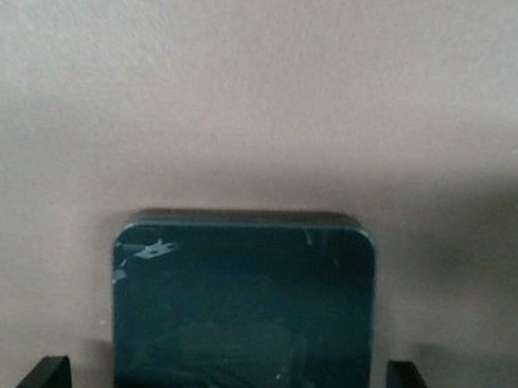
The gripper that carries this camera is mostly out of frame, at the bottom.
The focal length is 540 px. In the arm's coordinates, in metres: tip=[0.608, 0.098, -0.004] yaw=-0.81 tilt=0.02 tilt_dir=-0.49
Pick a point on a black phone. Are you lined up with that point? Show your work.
Black phone: pixel (243, 350)
Going straight down, the gripper lands at: (233, 373)
Offset right in the image ≈ 0.004 m
Offset up in the image ≈ 0.016 m
Image right, in the arm's axes = (cos(yaw), sin(yaw)) = (cos(-0.81), sin(-0.81)) = (0.689, -0.724)
Image up, in the arm's axes = (-sin(yaw), cos(yaw)) = (0.724, 0.689)
Move = offset right × image right + offset up × image up = 0.004 × (0.689, -0.724) + 0.016 × (0.724, 0.689) = (0.014, 0.008) m
New position = tip + move = (0.608, 0.098) + (0.014, 0.008) = (0.622, 0.106) m
Length of the move = √(0.014² + 0.008²) = 0.016 m
Lined up (within 0.02 m)? 0.016 < 0.02, so yes
